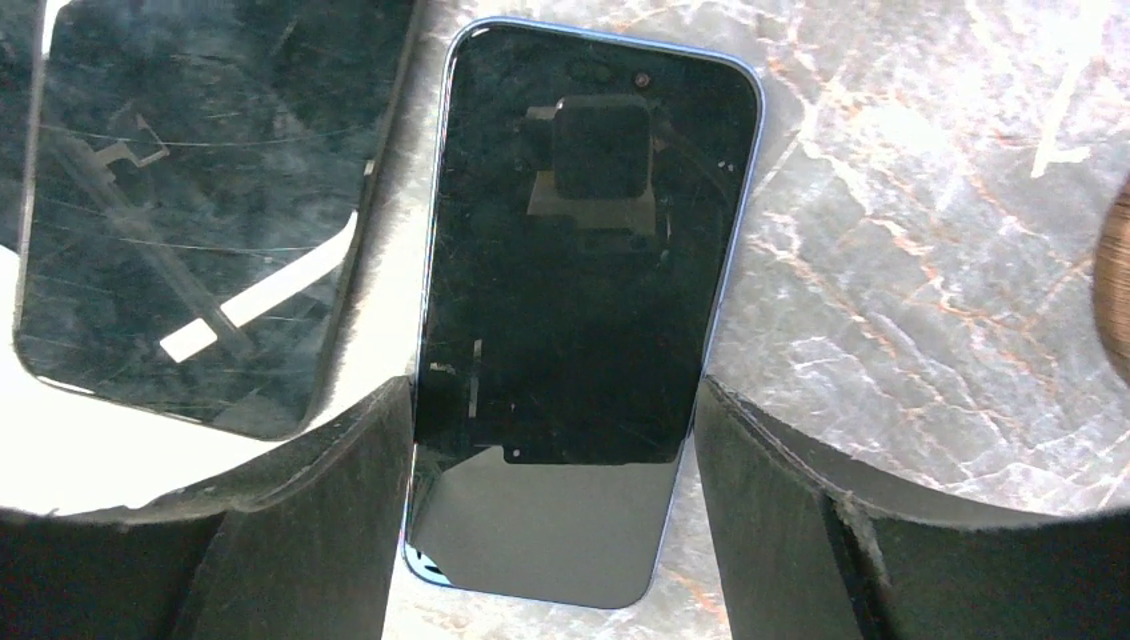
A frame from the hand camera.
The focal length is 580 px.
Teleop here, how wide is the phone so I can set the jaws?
Roughly 7.3 centimeters
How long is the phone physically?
Roughly 14.9 centimeters
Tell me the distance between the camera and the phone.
Roughly 13.9 centimeters
